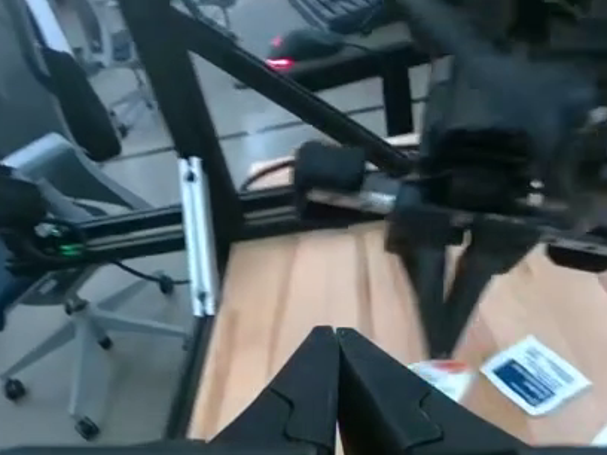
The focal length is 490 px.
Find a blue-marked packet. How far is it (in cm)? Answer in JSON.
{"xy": [534, 372], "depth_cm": 32.6}
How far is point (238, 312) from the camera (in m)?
0.446
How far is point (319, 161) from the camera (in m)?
0.250
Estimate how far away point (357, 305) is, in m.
0.415
